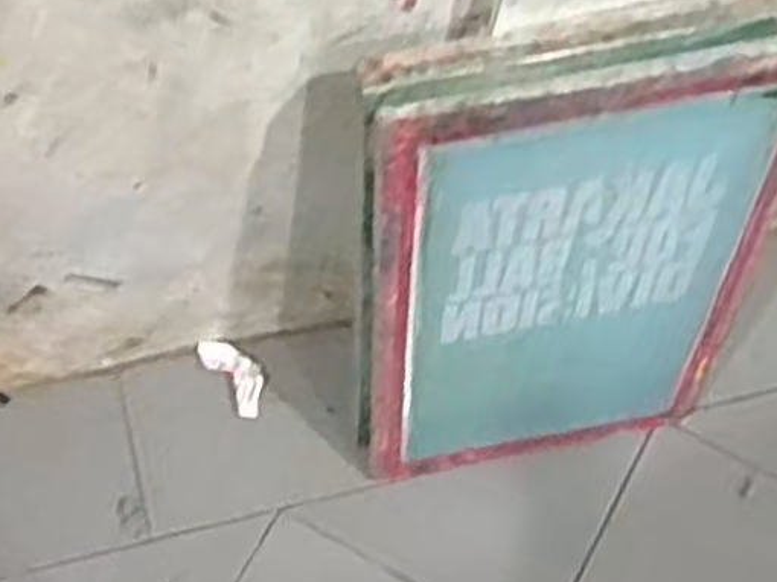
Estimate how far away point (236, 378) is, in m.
1.607
